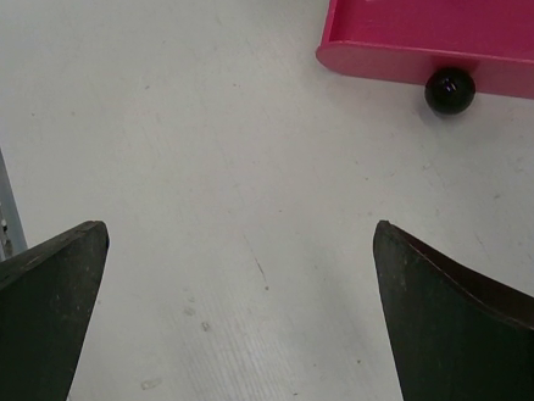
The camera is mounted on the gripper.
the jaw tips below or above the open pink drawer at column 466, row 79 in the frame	below
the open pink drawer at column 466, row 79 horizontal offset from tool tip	5.2 inches right
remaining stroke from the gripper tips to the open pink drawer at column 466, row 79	6.0 inches
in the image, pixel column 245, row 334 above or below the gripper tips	below
